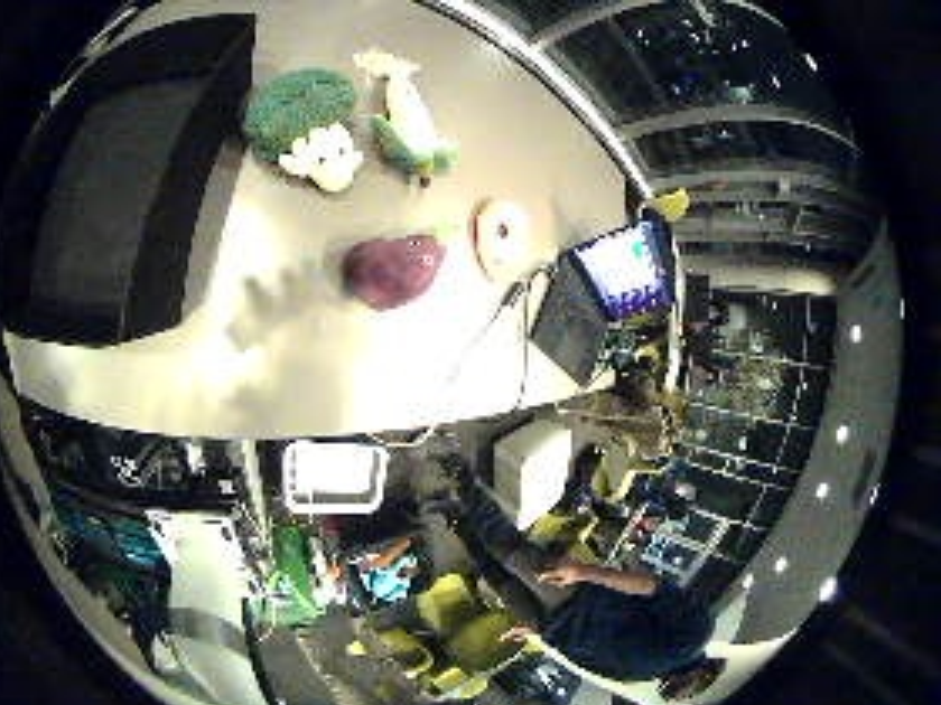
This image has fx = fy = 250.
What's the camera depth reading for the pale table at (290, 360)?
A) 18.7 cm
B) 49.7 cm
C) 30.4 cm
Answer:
C
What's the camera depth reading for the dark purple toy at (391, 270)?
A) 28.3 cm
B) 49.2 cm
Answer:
A
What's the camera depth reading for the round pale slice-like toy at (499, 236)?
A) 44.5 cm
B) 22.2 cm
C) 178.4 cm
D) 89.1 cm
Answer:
A
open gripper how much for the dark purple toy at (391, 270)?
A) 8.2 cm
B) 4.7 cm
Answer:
A
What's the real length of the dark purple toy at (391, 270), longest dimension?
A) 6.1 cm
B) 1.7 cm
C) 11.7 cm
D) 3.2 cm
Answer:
C
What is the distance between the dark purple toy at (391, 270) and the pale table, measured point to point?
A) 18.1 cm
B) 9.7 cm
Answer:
A
